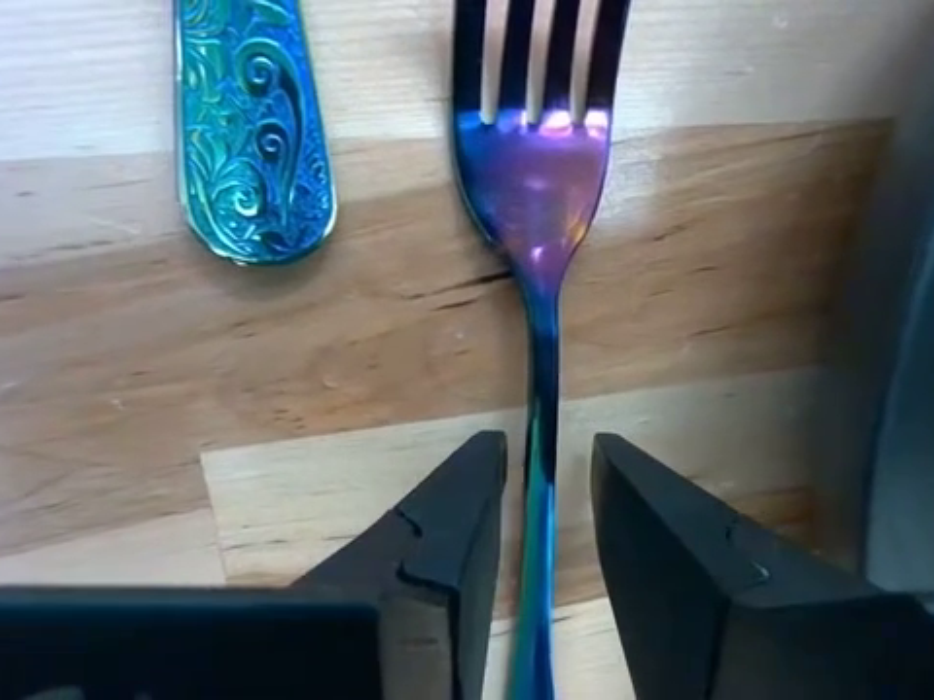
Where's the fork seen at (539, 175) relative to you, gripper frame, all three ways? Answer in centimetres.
Left 0.4 centimeters, then up 4.9 centimeters, then back 0.2 centimeters.
